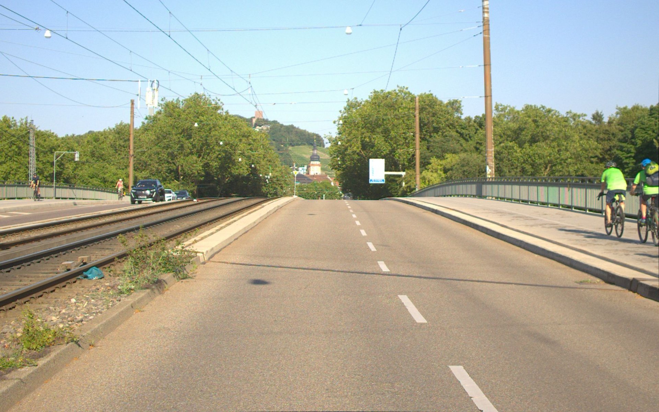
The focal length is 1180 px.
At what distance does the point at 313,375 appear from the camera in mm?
9525

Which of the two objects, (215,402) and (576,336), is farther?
(576,336)

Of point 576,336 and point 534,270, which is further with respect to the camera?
point 534,270

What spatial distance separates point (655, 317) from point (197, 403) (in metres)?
7.14

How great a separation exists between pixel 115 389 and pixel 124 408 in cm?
78

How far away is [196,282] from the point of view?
17.5 metres

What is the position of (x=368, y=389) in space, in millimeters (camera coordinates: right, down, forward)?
(312, 1405, 8860)

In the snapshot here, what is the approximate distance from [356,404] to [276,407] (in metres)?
0.57

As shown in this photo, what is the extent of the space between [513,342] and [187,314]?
398cm

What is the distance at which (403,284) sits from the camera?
17553mm

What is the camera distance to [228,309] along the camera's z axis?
1398cm

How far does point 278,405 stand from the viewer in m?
8.08

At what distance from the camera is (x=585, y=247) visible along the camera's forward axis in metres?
23.0

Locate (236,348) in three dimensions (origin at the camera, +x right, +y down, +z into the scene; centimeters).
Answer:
(-85, 135, 1094)

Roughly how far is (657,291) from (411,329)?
15.6 ft

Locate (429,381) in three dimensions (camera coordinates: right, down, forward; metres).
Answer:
(0.80, 1.40, 9.22)

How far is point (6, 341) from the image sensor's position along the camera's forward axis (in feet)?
35.3

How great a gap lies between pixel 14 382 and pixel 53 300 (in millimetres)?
6473

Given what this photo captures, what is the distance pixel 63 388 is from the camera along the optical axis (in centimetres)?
877

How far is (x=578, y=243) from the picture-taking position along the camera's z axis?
79.0 ft

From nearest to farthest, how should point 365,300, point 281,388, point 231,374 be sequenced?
point 281,388
point 231,374
point 365,300

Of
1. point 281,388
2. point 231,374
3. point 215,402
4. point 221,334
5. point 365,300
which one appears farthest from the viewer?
point 365,300

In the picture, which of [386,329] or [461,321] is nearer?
[386,329]
